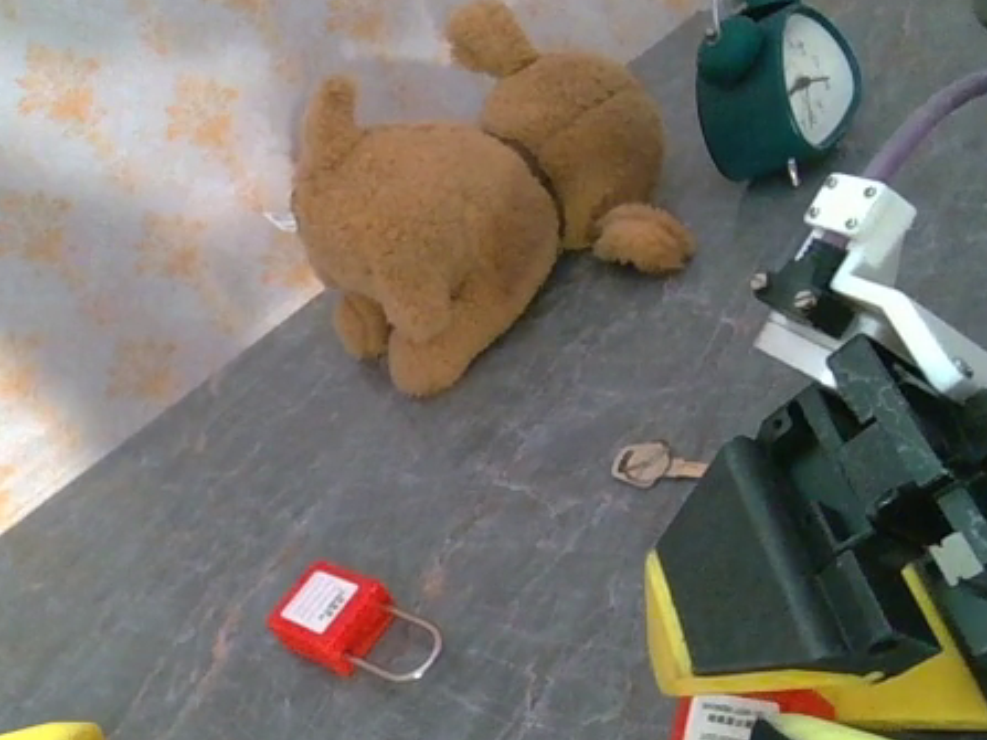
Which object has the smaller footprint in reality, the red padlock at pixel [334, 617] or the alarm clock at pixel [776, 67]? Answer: the red padlock
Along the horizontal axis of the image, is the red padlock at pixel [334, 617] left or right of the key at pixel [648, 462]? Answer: left
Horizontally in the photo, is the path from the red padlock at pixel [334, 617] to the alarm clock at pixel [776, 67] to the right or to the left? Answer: right
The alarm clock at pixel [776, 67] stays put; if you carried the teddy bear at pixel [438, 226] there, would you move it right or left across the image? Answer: right
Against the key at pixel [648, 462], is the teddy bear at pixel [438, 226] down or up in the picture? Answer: up
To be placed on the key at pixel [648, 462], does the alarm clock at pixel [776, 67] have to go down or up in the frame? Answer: down
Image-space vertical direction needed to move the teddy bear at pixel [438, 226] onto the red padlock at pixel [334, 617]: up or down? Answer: down
